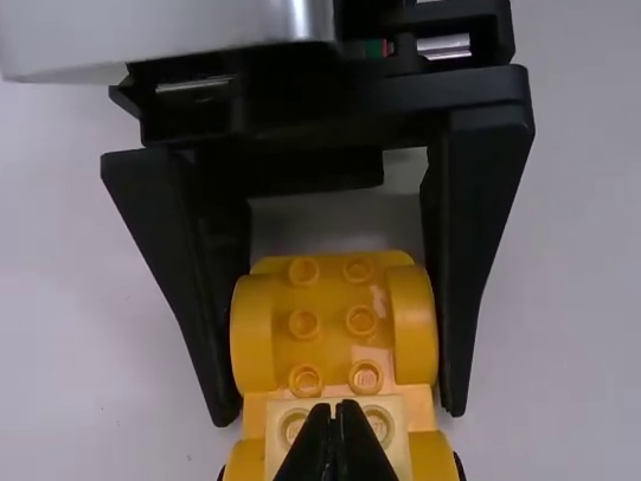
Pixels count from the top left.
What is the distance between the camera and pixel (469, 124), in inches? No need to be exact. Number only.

4

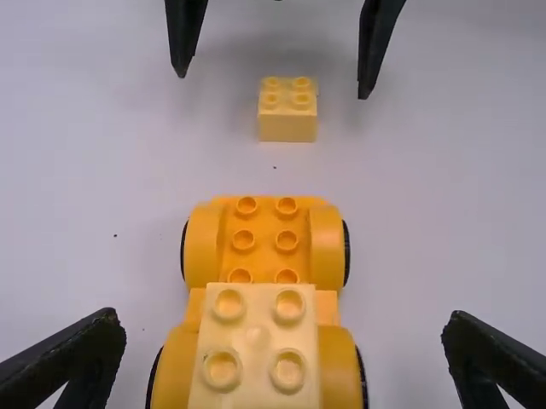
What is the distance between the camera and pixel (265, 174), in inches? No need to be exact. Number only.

7

